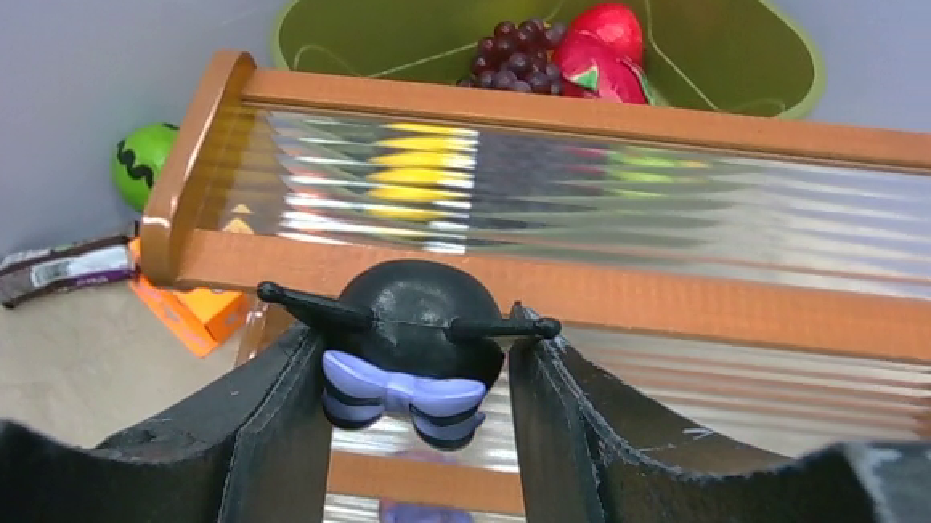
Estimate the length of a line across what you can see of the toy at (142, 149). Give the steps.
True size ≈ 6.4 cm
Opposite edges: (122, 194), (154, 124)
Size in pixels = √((154 − 122)² + (194 − 124)²) = 77 px
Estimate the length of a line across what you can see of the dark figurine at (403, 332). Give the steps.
True size ≈ 3.1 cm
Opposite edges: (386, 411), (419, 261)
Size in pixels = √((419 − 386)² + (411 − 261)²) = 154 px
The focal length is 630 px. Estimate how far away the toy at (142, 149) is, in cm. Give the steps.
Distance from the camera = focal length × true size / size in pixels = 630 × 6.4 / 77 = 52.4 cm
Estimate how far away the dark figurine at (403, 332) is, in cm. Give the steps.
Distance from the camera = focal length × true size / size in pixels = 630 × 3.1 / 154 = 12.7 cm
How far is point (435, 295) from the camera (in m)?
0.13
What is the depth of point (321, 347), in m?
0.12
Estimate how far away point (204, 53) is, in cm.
55.3
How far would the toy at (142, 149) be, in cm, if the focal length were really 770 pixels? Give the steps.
Distance from the camera = focal length × true size / size in pixels = 770 × 6.4 / 77 = 64.0 cm
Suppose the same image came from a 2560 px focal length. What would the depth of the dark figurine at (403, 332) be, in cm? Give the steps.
Distance from the camera = focal length × true size / size in pixels = 2560 × 3.1 / 154 = 51.5 cm
